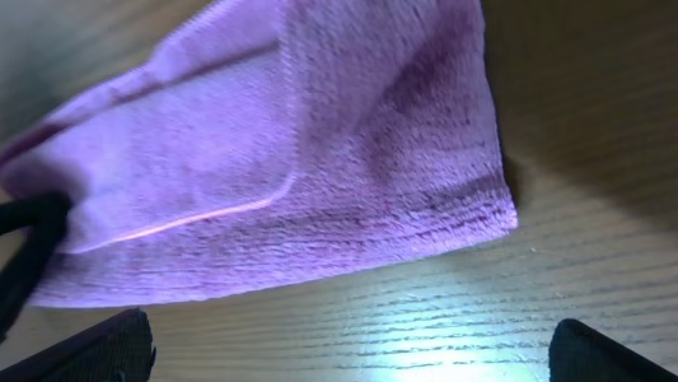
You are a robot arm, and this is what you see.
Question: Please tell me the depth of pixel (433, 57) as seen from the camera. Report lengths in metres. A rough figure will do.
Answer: 0.15 metres

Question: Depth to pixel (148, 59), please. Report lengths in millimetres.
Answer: 225 millimetres

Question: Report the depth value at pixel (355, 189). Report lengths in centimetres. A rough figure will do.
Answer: 17 centimetres

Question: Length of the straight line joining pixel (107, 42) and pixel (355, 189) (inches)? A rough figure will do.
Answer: 7 inches

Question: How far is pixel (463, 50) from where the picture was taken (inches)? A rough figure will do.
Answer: 6 inches

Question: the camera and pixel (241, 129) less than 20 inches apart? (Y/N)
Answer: Y

